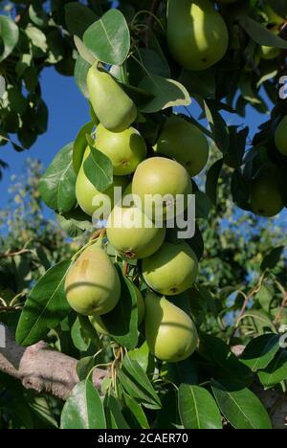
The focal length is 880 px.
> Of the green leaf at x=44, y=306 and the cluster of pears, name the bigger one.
The cluster of pears.
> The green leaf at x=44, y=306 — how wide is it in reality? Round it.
5 cm.
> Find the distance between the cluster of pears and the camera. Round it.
96 cm.
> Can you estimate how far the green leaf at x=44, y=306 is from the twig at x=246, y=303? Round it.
66 cm.
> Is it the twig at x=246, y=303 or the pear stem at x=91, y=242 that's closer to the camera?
The pear stem.
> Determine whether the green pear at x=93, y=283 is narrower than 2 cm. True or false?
False.
